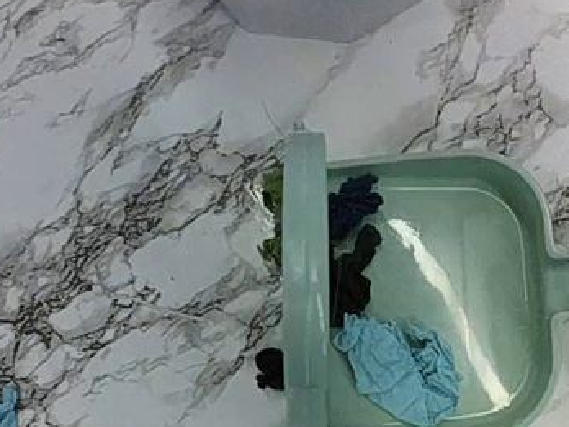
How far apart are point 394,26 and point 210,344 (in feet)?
0.712

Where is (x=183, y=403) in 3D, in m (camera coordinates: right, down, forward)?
(-0.054, 0.099, 0.276)

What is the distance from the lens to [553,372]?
216mm

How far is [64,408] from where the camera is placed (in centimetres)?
28.1

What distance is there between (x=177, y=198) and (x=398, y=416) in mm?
166

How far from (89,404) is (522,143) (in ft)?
0.940

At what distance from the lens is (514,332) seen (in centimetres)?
25.1

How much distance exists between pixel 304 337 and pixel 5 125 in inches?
11.37

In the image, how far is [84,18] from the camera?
350 mm

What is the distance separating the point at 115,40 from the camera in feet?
1.120

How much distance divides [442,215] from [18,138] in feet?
0.865

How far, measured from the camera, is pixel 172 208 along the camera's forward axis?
305mm

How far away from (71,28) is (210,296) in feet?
0.694

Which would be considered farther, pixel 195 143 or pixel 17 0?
pixel 17 0

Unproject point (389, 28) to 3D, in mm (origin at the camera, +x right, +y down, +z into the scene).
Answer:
(64, -115, 324)

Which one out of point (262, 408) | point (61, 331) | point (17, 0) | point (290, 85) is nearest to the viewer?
point (262, 408)

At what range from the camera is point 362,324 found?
0.821 ft

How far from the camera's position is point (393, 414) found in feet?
0.797

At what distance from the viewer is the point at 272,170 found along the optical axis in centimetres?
30.5

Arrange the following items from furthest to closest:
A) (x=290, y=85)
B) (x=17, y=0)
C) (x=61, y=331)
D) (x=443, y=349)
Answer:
(x=17, y=0) → (x=290, y=85) → (x=61, y=331) → (x=443, y=349)

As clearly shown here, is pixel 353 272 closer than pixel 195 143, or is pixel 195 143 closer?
pixel 353 272

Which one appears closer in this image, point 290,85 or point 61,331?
point 61,331

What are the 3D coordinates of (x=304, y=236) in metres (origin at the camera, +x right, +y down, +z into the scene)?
(0.005, 0.006, 0.143)
